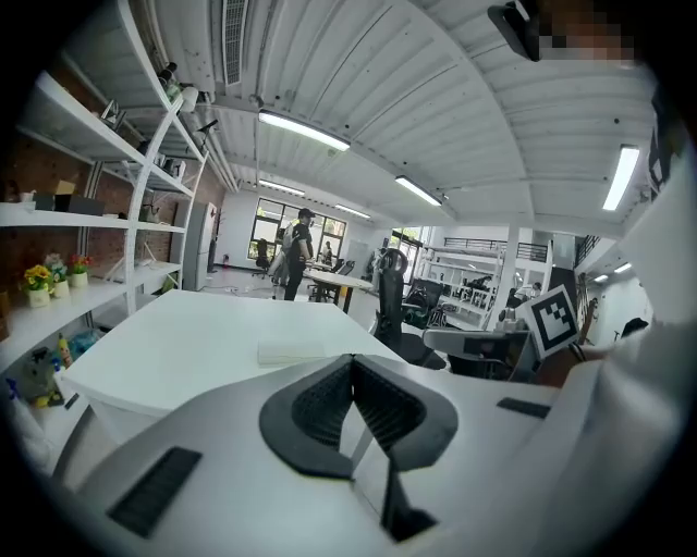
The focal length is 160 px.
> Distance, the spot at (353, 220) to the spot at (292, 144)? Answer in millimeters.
Straight line: 2980 mm.
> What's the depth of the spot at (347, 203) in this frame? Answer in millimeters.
It's 4802 mm away.
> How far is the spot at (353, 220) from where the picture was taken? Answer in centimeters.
About 511.8 cm from the camera.
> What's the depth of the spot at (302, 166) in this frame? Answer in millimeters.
About 3298 mm from the camera.
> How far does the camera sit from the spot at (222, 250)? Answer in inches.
Its depth is about 173.1 in.
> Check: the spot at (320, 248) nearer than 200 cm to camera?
Nope.
